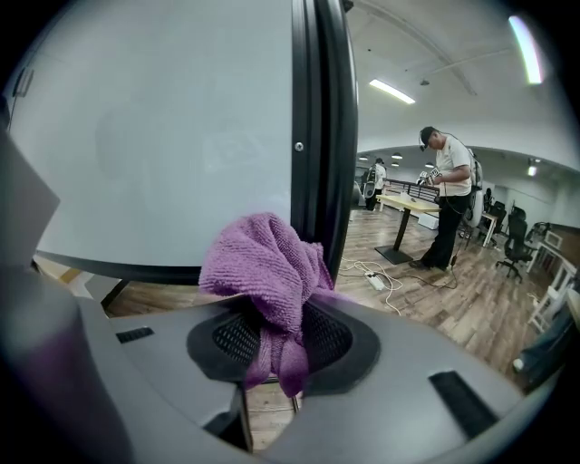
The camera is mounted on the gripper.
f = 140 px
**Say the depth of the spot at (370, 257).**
62.2 in

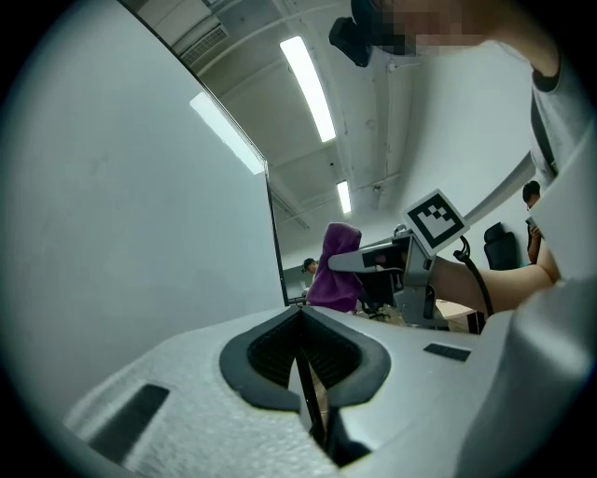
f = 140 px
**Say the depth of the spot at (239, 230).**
10.6 in

